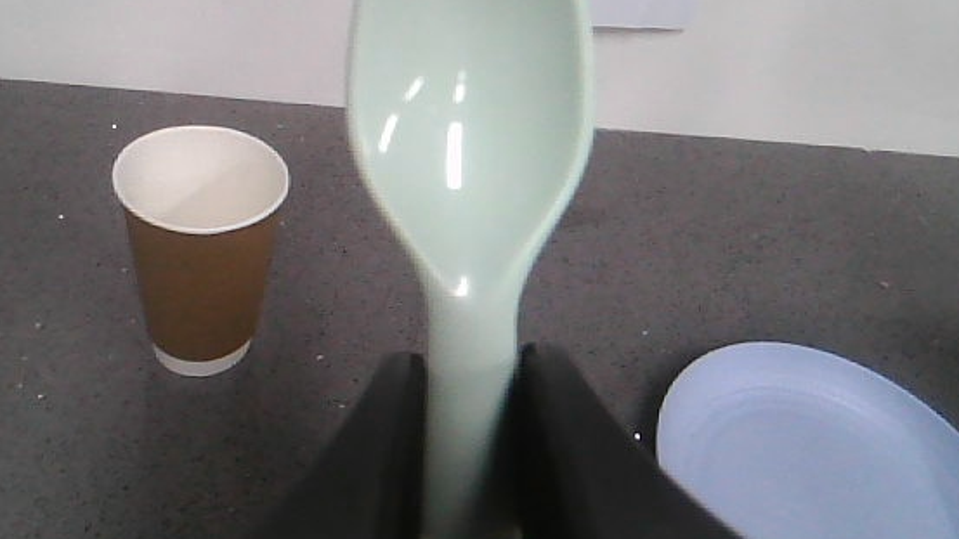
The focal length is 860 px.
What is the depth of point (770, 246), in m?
0.72
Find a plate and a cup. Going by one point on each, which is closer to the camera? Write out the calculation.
Plate: at (850, 491), depth ≈ 52.9 cm
Cup: at (200, 248), depth ≈ 42.8 cm
Compare the depths: 42.8 < 52.9
Closer to the camera: cup
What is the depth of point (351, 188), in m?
0.67
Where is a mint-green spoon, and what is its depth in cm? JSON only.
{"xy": [472, 92], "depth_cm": 13.2}
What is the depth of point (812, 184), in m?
0.80
